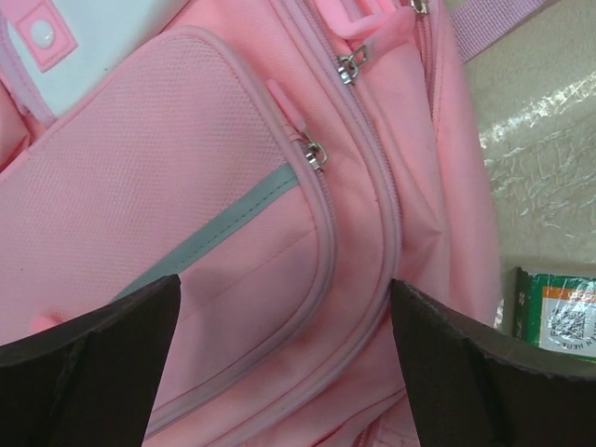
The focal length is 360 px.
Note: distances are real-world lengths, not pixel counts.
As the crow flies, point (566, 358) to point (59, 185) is twenty-one centimetres.
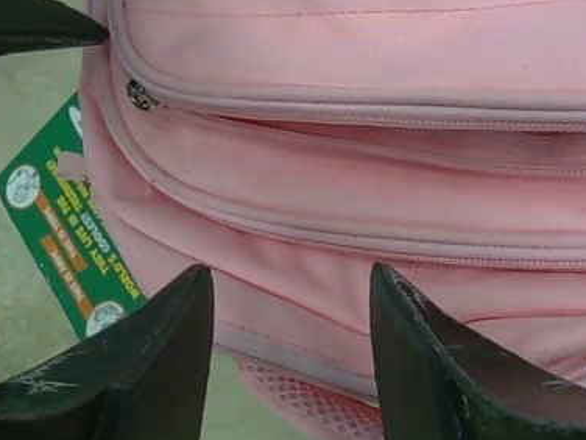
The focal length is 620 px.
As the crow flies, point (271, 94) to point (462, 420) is thirteen centimetres.
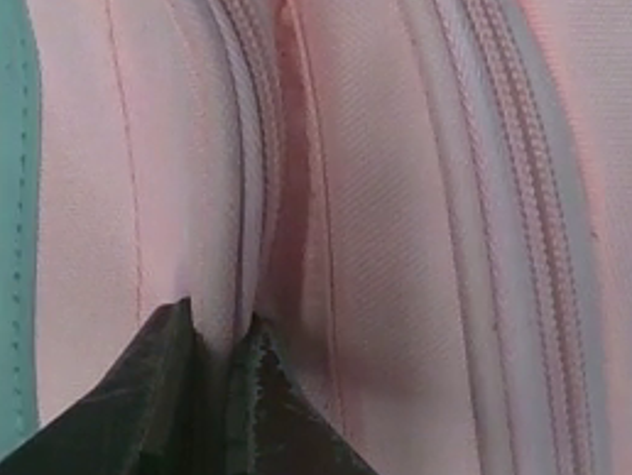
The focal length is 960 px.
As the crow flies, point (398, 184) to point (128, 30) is five centimetres.
